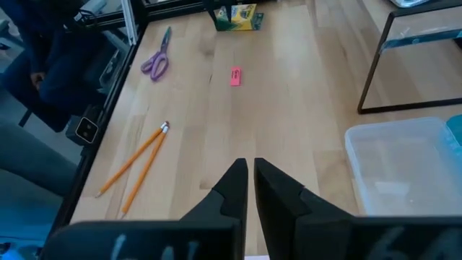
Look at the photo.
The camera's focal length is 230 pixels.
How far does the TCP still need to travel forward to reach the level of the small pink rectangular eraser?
Counting only the direction the gripper points, the small pink rectangular eraser is ahead of the jaw tips by 40.9 centimeters.
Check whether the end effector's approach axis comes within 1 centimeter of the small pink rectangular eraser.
No
